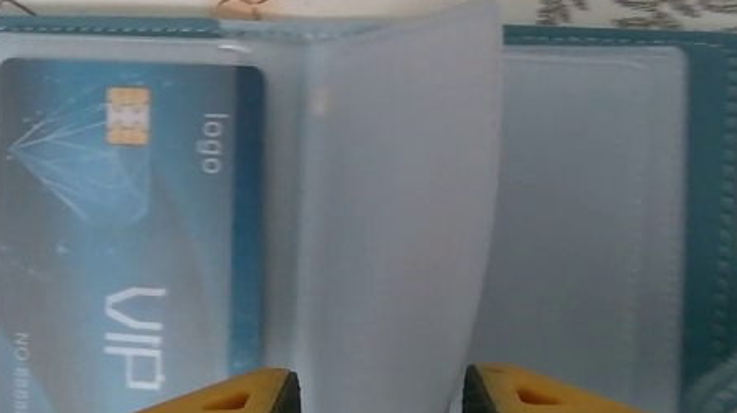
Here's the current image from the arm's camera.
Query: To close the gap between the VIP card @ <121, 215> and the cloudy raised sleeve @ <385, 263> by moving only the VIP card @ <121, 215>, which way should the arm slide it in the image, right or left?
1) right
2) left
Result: 1) right
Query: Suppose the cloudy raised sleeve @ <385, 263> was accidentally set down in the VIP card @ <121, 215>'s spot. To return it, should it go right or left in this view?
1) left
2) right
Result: 2) right
